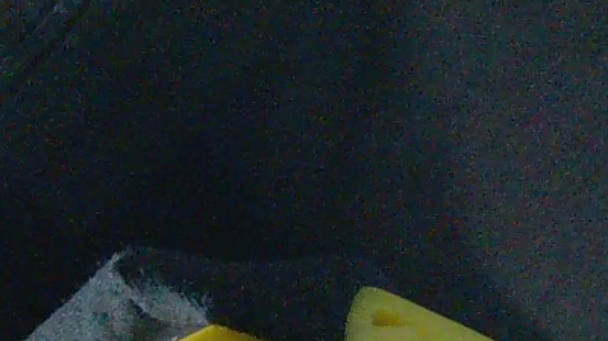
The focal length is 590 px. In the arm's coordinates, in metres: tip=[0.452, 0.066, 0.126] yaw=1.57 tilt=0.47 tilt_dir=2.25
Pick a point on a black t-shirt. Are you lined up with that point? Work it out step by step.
Black t-shirt: pixel (422, 44)
Going straight down, the gripper lands at: (215, 150)
Gap right in the image ≈ 0.075 m
Gap up in the image ≈ 0.033 m
Image right, in the arm's axes = (cos(yaw), sin(yaw)) = (cos(1.57), sin(1.57)) = (0.001, 1.000)
Image up, in the arm's axes = (-sin(yaw), cos(yaw)) = (-1.000, 0.001)
Move = gap right × image right + gap up × image up = 0.075 × (0.001, 1.000) + 0.033 × (-1.000, 0.001) = (-0.033, 0.075) m
Target = tip + move = (0.452, 0.066) + (-0.033, 0.075) = (0.419, 0.141) m
Length of the move = √((-0.033)² + 0.075²) = 0.082 m
Lined up (within 0.02 m)? 0.082 ≥ 0.02, so no
